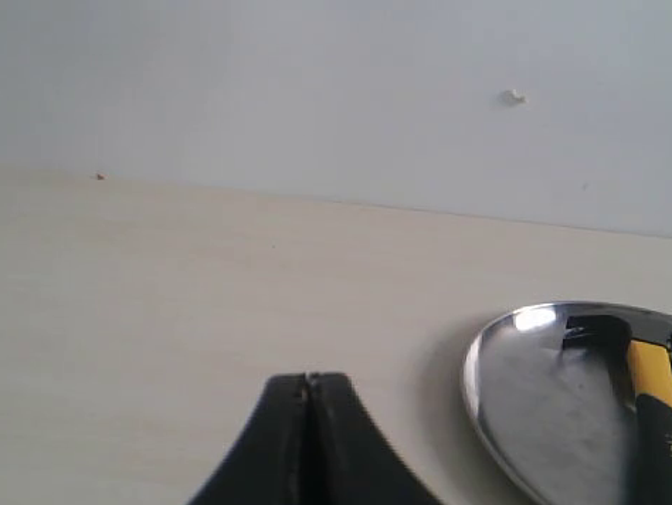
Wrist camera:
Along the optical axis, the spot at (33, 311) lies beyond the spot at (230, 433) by 8.1 cm.
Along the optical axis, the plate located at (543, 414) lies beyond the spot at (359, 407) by 34.6 cm.
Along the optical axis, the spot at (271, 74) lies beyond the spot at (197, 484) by 26.8 cm.
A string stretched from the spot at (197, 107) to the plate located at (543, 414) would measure 40.7 cm.
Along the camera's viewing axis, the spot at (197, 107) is 65.1 cm out.
